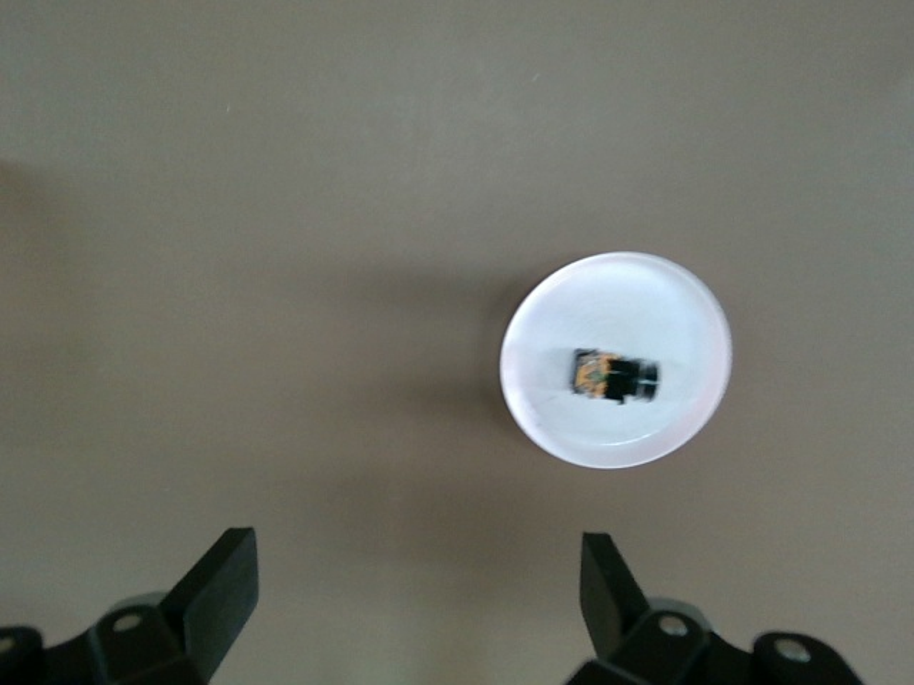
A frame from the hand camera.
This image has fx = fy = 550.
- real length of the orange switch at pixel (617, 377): 6.6 centimeters
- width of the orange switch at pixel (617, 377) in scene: 3.7 centimeters
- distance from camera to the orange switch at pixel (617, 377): 44.1 centimeters
